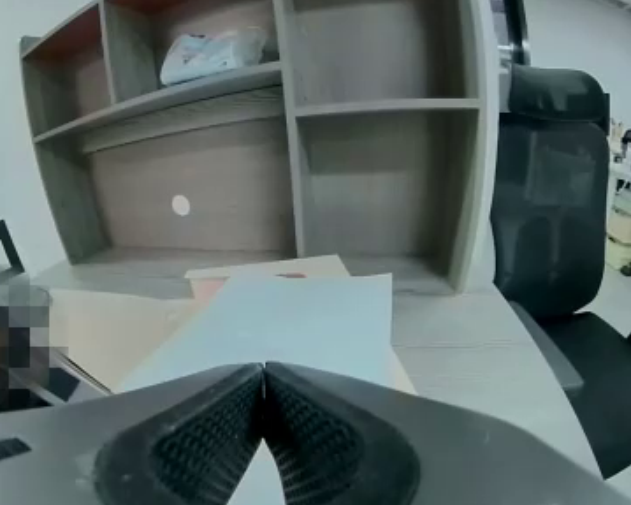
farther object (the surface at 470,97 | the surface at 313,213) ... The surface at 313,213.
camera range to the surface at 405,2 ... 34 cm.
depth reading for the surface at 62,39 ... 30 cm.
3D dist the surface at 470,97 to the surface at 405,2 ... 21 cm.
